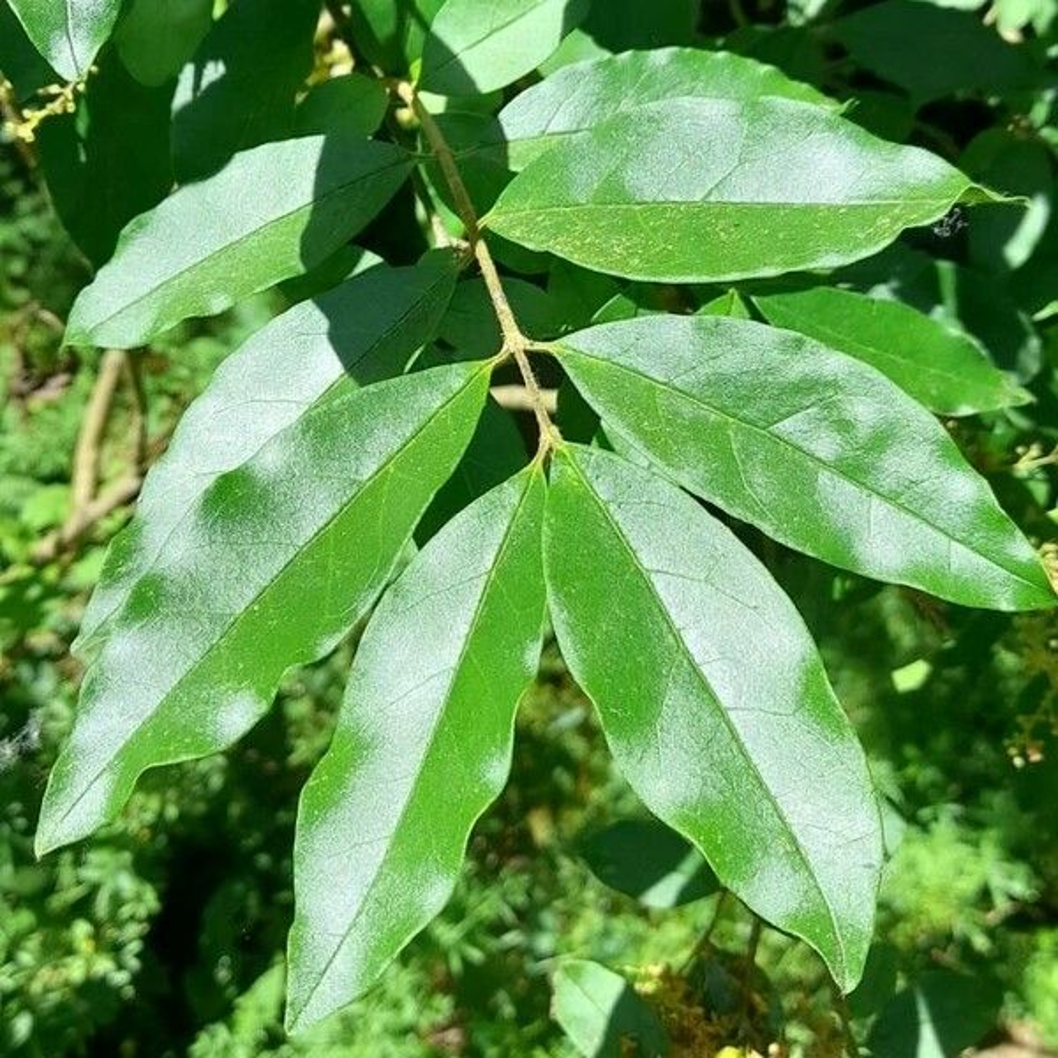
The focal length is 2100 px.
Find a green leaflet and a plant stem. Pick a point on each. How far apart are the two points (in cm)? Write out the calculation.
Green leaflet: at (415, 746), depth ≈ 30.1 cm
Plant stem: at (485, 265), depth ≈ 36.0 cm
Difference across the image ≈ 7.7 cm
Depth difference = 36.0 − 30.1 = 5.9 cm
Distance = √(difference across the image² + depth difference²) = √(7.7² + 5.9²) = 9.7 cm
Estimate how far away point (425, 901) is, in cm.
29.3
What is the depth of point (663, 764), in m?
0.293
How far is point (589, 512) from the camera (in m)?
0.314
